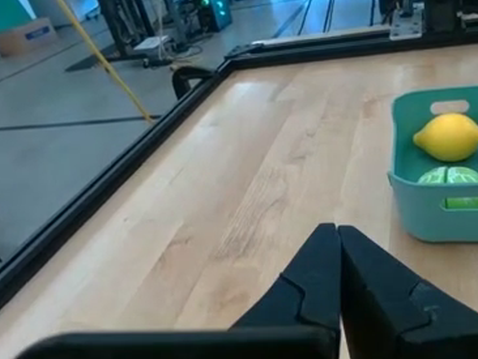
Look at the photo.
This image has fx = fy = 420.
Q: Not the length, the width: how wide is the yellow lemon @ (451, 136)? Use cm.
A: 4.5 cm.
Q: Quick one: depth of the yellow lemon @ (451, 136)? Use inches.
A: 14.1 in.
